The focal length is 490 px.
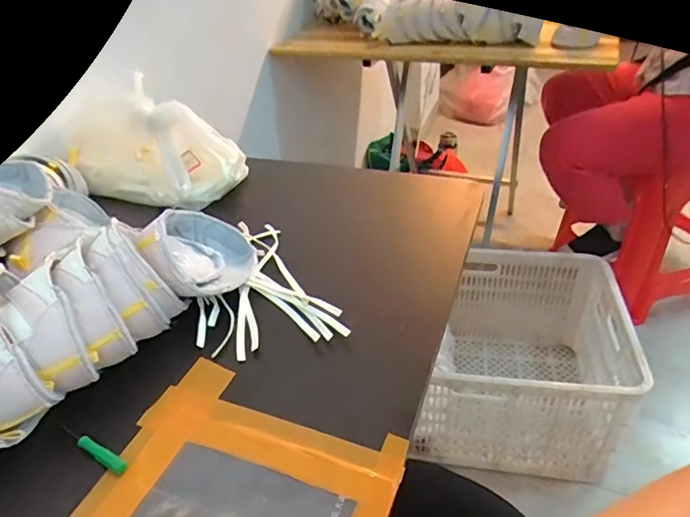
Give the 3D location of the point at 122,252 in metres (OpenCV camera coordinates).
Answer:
(-0.195, -0.006, 0.434)

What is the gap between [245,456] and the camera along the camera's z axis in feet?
1.198

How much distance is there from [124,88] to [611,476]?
1.283 meters

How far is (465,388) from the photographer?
0.972m

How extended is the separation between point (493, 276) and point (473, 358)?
0.835 feet

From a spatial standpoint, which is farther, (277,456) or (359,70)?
(359,70)

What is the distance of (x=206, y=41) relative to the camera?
95.4cm

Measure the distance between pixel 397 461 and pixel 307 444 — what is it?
0.068 meters

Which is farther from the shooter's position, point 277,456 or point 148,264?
point 148,264

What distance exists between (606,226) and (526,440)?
0.860 meters

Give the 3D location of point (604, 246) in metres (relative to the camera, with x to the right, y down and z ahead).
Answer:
(0.895, -0.043, 1.702)

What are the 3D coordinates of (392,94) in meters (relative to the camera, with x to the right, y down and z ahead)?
(0.157, -0.544, 1.641)

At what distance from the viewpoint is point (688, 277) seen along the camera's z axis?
1499 millimetres

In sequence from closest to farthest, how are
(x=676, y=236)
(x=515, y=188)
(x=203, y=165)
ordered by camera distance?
(x=203, y=165), (x=676, y=236), (x=515, y=188)

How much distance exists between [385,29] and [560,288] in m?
0.808

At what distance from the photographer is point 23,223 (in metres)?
0.466

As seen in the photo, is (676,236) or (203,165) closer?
(203,165)

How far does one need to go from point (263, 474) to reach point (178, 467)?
0.065m

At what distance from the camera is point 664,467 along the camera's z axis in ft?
3.568

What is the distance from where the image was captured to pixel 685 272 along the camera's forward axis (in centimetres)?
149.2

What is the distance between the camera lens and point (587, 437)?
3.431 ft

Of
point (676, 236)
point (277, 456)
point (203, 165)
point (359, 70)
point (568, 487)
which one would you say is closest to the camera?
point (277, 456)

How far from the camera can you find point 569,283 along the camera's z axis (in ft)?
4.360
